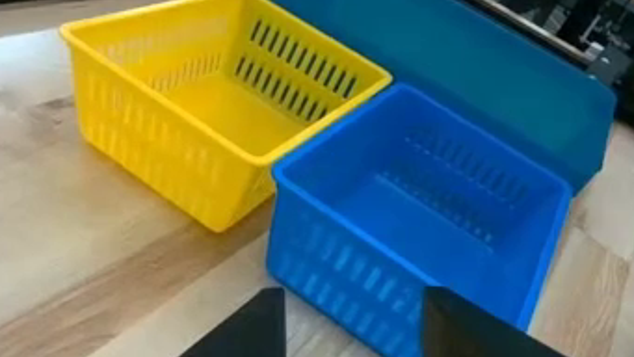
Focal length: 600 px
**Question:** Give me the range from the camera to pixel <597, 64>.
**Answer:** It's about 0.686 m away.

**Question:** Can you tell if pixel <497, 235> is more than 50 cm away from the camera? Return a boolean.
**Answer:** False

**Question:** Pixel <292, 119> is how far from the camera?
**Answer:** I'd estimate 0.380 m.

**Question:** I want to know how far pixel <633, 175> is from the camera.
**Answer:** Roughly 0.543 m from the viewpoint.

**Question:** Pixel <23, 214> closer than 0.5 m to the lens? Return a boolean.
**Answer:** True

